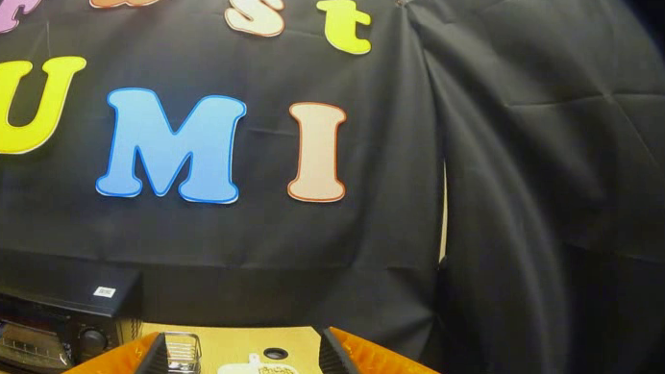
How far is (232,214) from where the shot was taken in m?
0.700

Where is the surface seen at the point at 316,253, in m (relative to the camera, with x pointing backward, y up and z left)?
(-0.786, -0.193, 0.036)

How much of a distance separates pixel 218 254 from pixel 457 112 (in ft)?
2.743

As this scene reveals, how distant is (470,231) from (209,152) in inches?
28.95

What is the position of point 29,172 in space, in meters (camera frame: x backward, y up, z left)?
(-0.471, 0.058, 0.703)

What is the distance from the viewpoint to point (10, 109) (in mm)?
438

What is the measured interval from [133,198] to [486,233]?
0.905 metres

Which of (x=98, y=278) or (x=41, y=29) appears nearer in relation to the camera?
(x=98, y=278)

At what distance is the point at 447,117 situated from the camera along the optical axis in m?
0.926

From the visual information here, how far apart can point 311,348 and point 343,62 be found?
89.2 centimetres

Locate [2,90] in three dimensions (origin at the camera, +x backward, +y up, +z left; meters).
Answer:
(-0.421, 0.331, 0.819)

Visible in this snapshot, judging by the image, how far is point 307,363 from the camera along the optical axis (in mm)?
523

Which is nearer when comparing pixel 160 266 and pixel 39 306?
pixel 39 306

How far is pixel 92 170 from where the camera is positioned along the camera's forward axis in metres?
0.555

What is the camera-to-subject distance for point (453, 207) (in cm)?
88.2

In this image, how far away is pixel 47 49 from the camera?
49.2 centimetres

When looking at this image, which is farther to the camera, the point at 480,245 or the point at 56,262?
the point at 480,245

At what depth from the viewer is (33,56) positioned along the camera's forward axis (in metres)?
0.470

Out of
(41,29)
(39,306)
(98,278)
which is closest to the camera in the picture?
(39,306)

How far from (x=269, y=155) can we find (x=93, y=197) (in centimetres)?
44.8

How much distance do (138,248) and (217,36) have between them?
0.678m

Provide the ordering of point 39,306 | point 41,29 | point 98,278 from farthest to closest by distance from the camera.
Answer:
point 41,29 > point 98,278 > point 39,306

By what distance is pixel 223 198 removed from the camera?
27.26 inches
